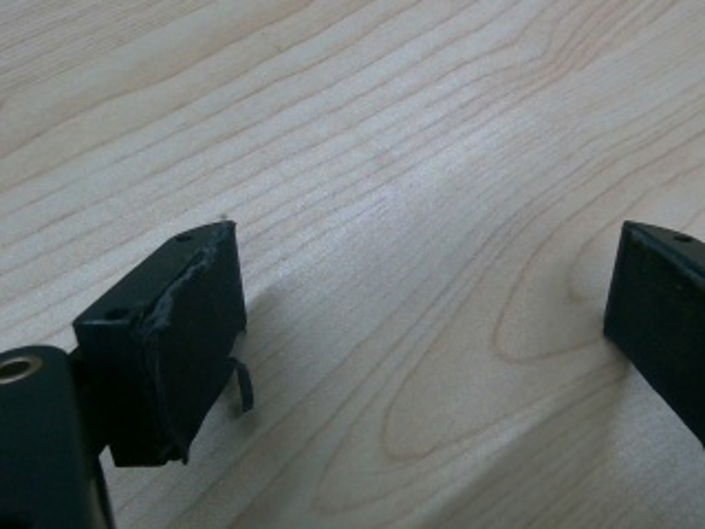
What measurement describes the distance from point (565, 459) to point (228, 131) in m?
0.107

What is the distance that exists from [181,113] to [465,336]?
0.092 meters

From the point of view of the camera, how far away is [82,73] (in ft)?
0.443

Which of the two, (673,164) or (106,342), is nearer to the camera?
(106,342)

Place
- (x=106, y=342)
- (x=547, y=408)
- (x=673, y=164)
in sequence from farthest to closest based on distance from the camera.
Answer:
1. (x=673, y=164)
2. (x=547, y=408)
3. (x=106, y=342)

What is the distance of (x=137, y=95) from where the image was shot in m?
0.131

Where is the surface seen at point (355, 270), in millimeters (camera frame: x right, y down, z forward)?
(1, 1, 106)

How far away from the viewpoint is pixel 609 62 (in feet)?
0.417

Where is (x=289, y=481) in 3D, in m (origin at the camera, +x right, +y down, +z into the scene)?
(-0.011, 0.040, 0.089)

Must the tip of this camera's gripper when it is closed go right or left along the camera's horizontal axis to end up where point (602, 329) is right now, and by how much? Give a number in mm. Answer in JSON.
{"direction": "right", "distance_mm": 33}

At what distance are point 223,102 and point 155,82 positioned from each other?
21 millimetres

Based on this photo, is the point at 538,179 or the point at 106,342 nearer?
the point at 106,342

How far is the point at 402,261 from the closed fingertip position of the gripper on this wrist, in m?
0.012

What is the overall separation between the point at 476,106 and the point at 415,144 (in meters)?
0.021

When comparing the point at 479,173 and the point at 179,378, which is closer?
the point at 179,378

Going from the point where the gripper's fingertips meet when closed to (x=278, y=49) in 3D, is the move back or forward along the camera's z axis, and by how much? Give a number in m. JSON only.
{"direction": "forward", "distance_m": 0.024}

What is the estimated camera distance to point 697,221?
0.345 feet

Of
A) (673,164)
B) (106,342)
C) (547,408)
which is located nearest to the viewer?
(106,342)

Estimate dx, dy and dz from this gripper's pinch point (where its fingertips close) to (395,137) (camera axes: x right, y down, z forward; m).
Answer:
(-0.009, -0.039, 0.009)

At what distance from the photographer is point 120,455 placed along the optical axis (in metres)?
0.068

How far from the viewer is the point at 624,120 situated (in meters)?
0.119

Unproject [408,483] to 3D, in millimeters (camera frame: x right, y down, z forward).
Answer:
(10, 40, 87)

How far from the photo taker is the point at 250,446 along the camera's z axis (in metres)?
0.092

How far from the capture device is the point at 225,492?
8.9 cm

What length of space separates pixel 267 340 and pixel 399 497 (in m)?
0.040

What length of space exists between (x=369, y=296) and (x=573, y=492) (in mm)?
54

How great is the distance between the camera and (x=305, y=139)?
0.399 feet
